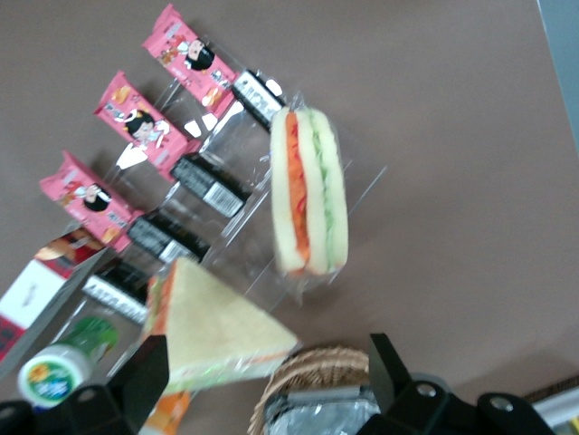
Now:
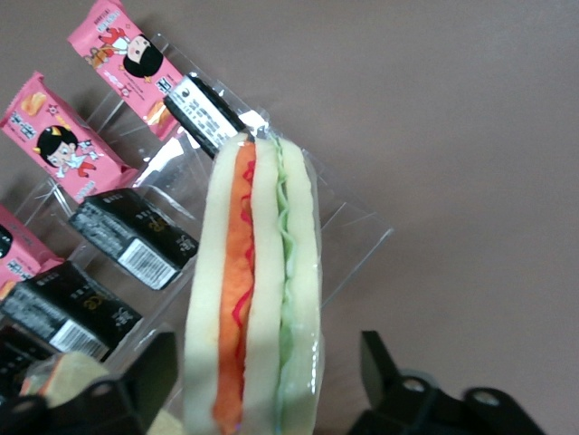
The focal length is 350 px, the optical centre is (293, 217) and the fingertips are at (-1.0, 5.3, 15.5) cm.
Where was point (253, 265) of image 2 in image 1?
[305, 183]
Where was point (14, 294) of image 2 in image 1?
[135, 224]
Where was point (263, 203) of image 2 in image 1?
[306, 148]
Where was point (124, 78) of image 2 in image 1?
[186, 72]
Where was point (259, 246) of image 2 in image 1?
[307, 173]
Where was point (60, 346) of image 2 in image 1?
[167, 259]
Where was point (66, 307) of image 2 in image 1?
[169, 232]
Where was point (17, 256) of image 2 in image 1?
[114, 209]
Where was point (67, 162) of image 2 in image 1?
[147, 137]
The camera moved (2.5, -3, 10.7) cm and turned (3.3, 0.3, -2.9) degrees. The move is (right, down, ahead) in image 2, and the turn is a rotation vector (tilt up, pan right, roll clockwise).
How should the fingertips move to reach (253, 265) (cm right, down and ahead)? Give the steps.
Match in image 1: (305, 183)
Lens distortion: small
With the camera's turn undone = (305, 183) rotated by (-3.3, -0.3, 2.9) degrees = (304, 204)
Parallax in y = 204 - 265 = -61 px
Pixels from centre = 204 - 217 = -13 px
Depth = (focal length * move down - pixels from centre * move ahead) / parallax = (350 * (-3) - (-13) * 10.7) / (-61) = (-1050 - (-139.1)) / (-61) = -910.9 / (-61) = 14.9 cm
Right of the camera = (x - centre x) * depth / focal length = (253 - 293) * 14.9 / 350 = -1.7 cm
Down from the camera = (y - centre y) * depth / focal length = (265 - 217) * 14.9 / 350 = 2.0 cm
From the fingertips = (right, down, depth) - fingertips = (-1.7, 2.0, 14.9) - (-1.0, 5.3, 15.5) = (-0.7, -3.3, -0.6) cm
Is that point where the fingertips would close? no
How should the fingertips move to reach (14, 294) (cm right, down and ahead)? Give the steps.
Match in image 1: (135, 224)
Lens distortion: small
With the camera's turn undone = (135, 224) rotated by (-3.3, -0.3, 2.9) degrees = (132, 236)
Parallax in x = 132 - 14 = 118 px
Pixels from centre = 132 - 293 = -161 px
Depth = (focal length * move right - pixels from centre * move ahead) / parallax = (350 * 2.5 - (-161) * 10.7) / 118 = (875 - (-1722.7)) / 118 = 2597.7 / 118 = 22.0 cm
Right of the camera: about -17.8 cm
Down from the camera: about 4.8 cm
From the fingertips = (right, down, depth) - fingertips = (-17.8, 4.8, 22.0) - (-1.0, 5.3, 15.5) = (-16.8, -0.5, 6.5) cm
Is that point where the fingertips would close? no
